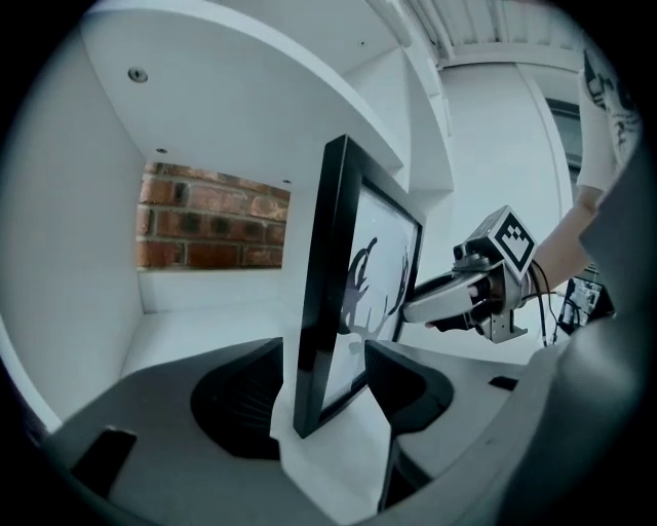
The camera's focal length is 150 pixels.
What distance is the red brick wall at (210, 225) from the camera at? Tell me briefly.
Roughly 27.7 centimetres from the viewpoint.
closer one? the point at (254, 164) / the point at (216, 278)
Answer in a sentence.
The point at (254, 164) is in front.
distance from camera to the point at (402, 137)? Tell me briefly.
12.7 centimetres or so.
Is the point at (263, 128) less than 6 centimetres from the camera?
no
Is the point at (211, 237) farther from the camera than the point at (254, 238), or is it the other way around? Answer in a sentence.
The point at (254, 238) is further.
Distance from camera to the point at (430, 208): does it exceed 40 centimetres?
yes
